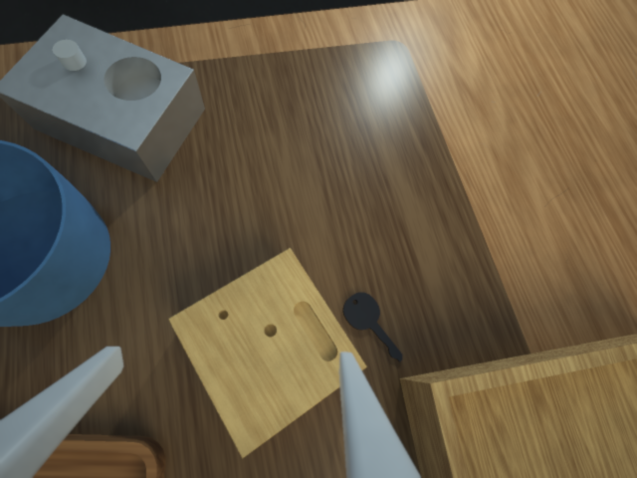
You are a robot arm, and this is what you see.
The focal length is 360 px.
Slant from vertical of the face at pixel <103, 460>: 90 deg
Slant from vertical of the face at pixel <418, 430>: 0 deg
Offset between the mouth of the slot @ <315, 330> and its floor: 0.005 meters
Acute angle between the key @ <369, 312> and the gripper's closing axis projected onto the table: 51 deg
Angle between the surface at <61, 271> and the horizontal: 89 deg
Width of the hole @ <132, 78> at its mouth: 0.041 meters
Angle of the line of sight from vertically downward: 20 deg
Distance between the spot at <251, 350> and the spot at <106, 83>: 0.226 meters
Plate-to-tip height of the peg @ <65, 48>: 0.012 meters
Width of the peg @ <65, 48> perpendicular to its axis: 0.017 meters
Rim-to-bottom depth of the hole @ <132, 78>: 0.019 meters
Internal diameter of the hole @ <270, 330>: 0.008 meters
